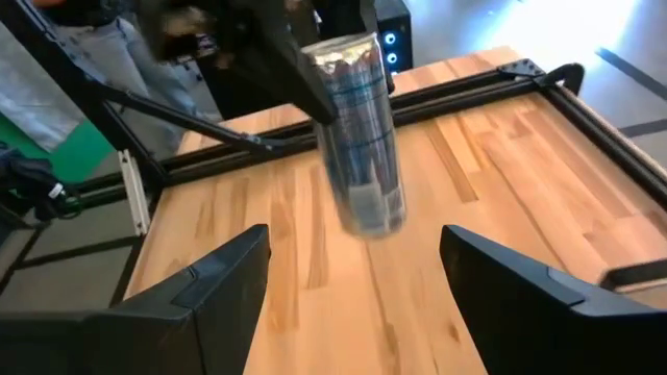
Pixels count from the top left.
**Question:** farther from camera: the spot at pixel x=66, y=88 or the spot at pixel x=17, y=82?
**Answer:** the spot at pixel x=17, y=82

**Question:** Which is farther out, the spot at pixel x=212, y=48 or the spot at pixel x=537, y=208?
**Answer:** the spot at pixel x=537, y=208

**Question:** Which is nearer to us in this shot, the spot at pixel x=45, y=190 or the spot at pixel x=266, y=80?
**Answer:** the spot at pixel x=266, y=80

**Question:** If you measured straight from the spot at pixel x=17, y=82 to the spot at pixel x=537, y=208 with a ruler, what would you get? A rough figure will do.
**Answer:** 2.99 metres

